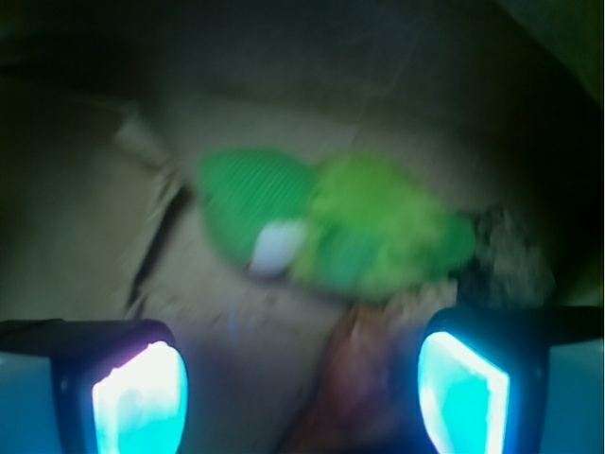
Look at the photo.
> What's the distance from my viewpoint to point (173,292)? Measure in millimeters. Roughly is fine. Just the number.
100
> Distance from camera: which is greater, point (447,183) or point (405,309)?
point (447,183)
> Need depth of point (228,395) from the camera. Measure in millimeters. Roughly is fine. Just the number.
100
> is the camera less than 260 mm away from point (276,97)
yes
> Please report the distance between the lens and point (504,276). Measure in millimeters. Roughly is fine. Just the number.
80
